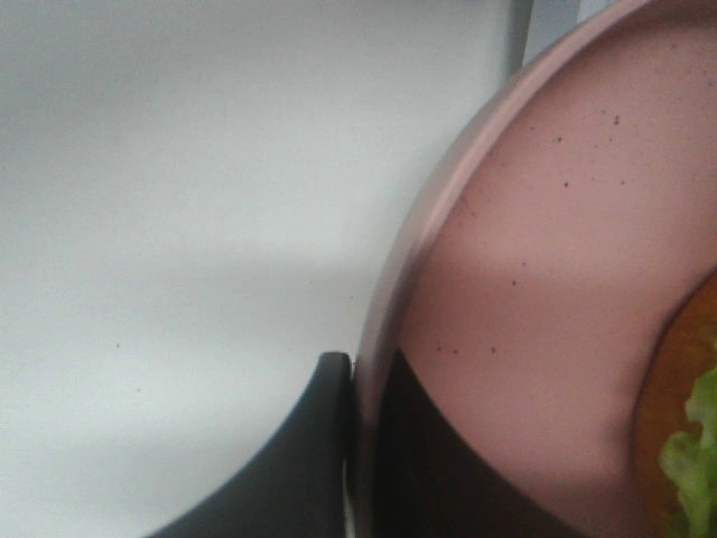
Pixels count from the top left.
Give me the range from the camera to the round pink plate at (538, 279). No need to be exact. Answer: 140 mm, roughly.
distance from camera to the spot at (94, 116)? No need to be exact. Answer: Around 174 mm.
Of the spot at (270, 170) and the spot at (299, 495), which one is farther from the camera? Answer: The spot at (270, 170) is more distant.
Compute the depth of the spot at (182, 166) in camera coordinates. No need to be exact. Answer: The spot at (182, 166) sits about 181 mm away.
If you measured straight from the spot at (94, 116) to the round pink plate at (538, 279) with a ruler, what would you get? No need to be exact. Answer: Around 139 mm.
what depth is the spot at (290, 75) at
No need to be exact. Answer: Close to 185 mm.
